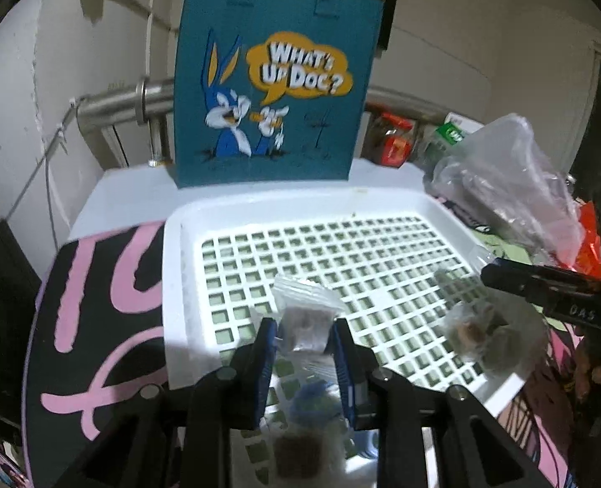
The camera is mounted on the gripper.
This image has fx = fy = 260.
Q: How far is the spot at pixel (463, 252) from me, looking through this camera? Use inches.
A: 10.3 in
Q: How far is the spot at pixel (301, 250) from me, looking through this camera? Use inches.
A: 9.1 in
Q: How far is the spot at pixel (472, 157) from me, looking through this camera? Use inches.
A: 14.4 in
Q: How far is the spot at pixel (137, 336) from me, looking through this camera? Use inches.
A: 6.0 in
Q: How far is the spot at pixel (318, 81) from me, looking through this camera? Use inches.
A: 11.7 in
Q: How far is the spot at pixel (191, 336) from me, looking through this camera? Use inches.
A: 5.3 in
